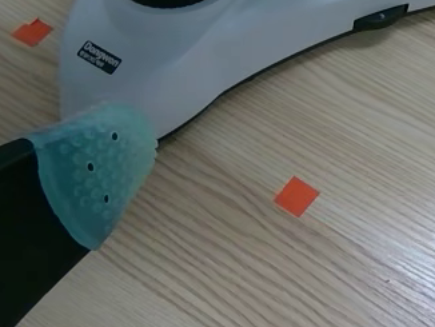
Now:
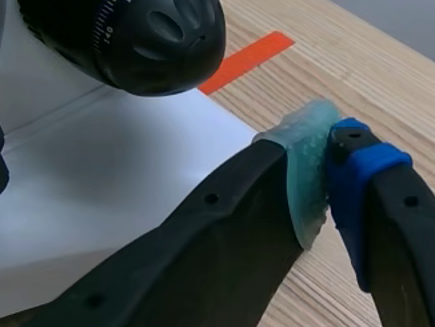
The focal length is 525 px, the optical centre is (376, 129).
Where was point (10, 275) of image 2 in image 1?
[331, 7]
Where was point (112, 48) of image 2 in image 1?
out of view
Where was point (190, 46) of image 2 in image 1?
out of view
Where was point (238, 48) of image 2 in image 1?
out of view
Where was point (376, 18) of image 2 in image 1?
out of view
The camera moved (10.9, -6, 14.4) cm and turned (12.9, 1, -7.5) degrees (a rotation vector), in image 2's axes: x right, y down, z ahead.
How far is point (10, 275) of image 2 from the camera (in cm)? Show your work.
Same point in image 1: (331, 7)
Lens distortion: too large to triangulate
Depth ≈ 19.4 cm
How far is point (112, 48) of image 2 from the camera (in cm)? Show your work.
Same point in image 1: out of view, so can't triangulate
Depth ≈ 16.5 cm
